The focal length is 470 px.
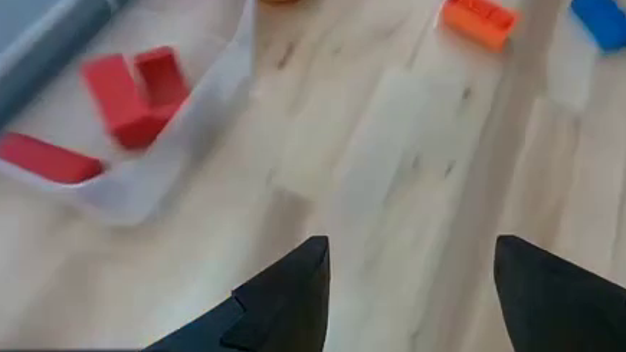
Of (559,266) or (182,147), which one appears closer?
(559,266)

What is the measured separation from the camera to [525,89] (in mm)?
394

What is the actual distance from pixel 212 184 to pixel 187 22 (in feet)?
0.525

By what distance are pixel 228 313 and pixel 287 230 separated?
0.857 ft

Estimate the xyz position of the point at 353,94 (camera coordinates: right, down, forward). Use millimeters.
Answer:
(34, -68, 387)

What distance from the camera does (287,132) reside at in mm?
368

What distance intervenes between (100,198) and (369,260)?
17.6 centimetres

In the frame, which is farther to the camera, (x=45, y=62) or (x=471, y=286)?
(x=45, y=62)

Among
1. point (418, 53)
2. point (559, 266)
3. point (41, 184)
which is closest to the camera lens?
point (559, 266)

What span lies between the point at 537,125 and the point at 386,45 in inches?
5.90

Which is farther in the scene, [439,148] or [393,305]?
[439,148]

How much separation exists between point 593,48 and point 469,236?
0.806ft

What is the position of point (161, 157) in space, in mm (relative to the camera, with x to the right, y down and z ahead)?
(-97, -12, 318)

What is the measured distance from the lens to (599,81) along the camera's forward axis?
0.401 meters

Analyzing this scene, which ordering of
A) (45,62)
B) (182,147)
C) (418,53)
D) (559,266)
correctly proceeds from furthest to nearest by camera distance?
(418,53), (45,62), (182,147), (559,266)

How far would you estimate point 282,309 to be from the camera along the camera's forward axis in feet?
0.230

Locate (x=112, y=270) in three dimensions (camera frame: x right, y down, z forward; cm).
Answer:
(-12.8, 6.1, 31.6)

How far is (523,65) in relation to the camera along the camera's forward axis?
1.337ft

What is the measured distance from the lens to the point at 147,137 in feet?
1.126

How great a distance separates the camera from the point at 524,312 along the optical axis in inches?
3.37

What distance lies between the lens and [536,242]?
32.9cm

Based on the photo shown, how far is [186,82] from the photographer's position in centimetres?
37.3

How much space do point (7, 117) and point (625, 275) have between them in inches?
18.17
